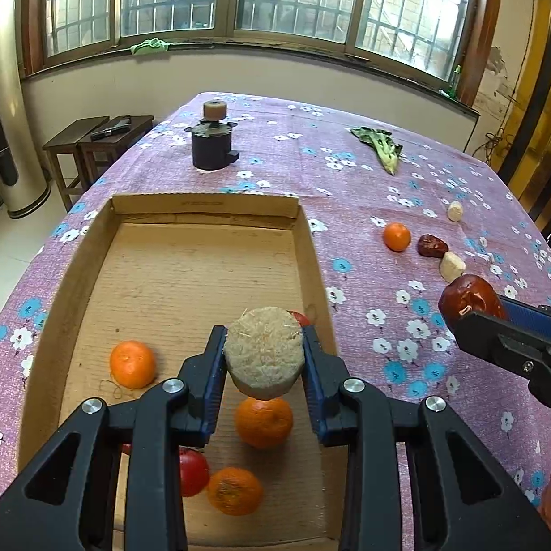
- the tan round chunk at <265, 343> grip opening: 1 inch
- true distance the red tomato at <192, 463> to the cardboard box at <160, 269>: 7 inches
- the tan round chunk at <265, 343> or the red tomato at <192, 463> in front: the tan round chunk
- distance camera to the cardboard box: 10 inches
